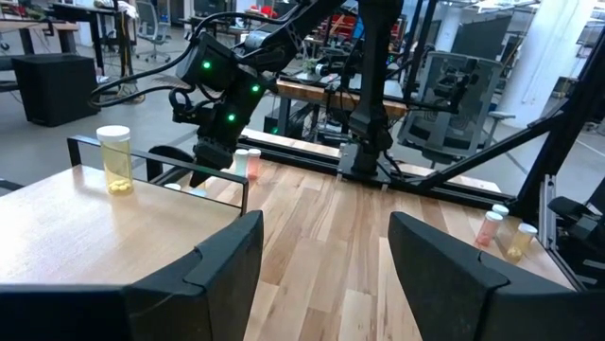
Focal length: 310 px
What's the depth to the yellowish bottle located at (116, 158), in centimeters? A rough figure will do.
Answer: 28
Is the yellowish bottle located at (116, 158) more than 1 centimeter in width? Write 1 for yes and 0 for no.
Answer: 1
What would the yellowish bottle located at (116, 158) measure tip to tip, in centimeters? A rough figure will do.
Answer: 6
